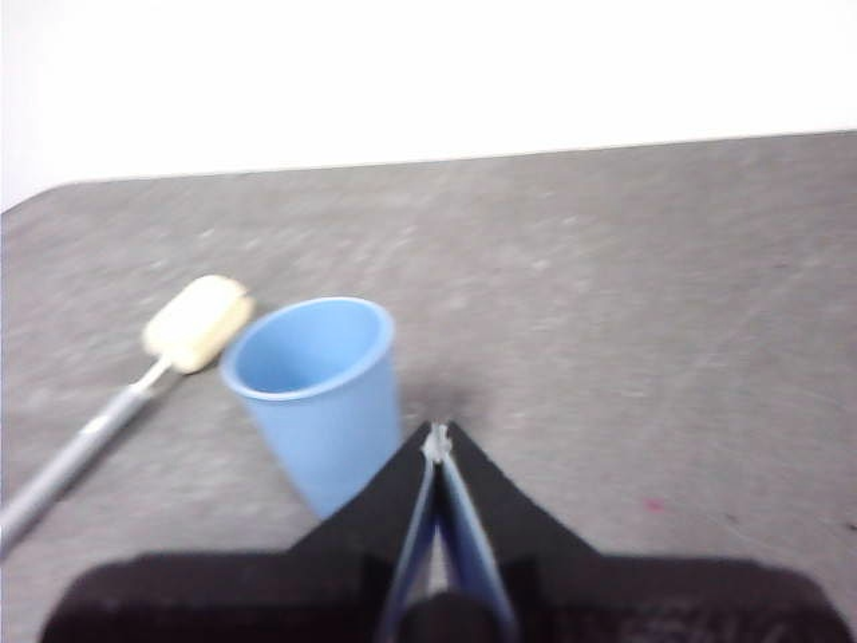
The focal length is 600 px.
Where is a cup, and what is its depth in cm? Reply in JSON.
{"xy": [308, 369], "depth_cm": 34.6}
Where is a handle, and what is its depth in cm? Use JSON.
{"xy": [43, 489], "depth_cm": 37.3}
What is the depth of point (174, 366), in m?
0.471
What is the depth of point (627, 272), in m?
0.496
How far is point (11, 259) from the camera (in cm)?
74.0
